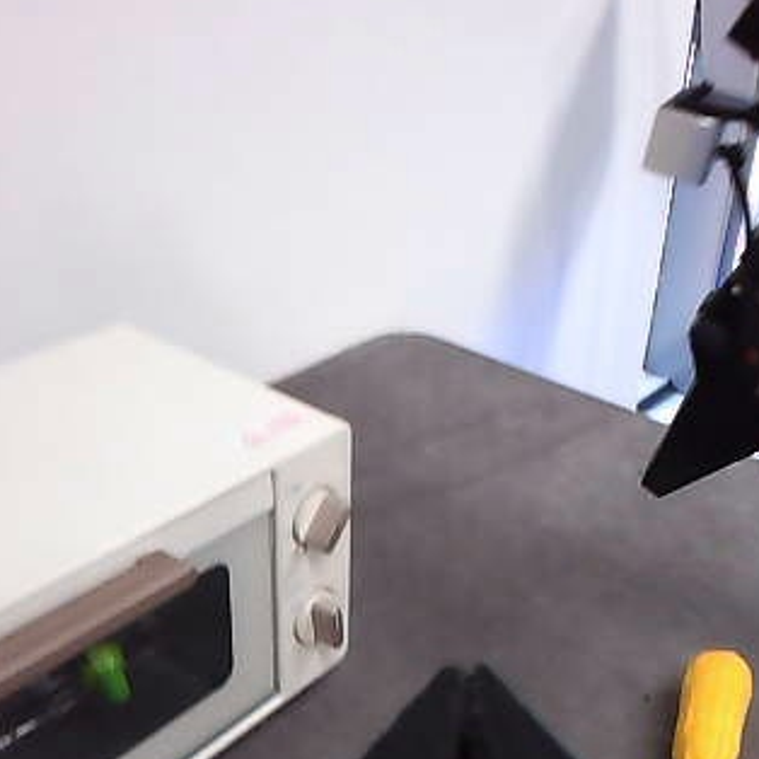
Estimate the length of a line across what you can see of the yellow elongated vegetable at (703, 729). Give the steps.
True size ~ 3.8 cm
Edge pixels: (678, 725), (740, 735)
Size in pixels = sqrt((740 - 678)**2 + (735 - 725)**2) = 63 px
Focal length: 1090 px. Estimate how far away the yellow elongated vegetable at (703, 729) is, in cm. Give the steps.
Distance = focal length * true size / size in pixels = 1090 * 3.8 / 63 = 65.7 cm
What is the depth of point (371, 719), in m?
0.734
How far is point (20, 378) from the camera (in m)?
0.659
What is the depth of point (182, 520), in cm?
55.9
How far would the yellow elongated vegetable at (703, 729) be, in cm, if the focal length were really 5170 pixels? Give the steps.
Distance = focal length * true size / size in pixels = 5170 * 3.8 / 63 = 311.8 cm
